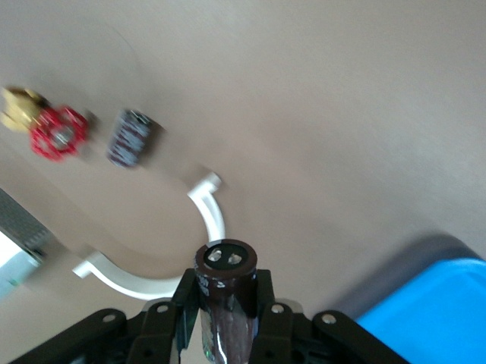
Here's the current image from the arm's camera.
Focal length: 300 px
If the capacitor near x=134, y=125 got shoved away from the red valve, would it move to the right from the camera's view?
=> yes
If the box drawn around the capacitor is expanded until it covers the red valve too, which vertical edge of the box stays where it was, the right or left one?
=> right
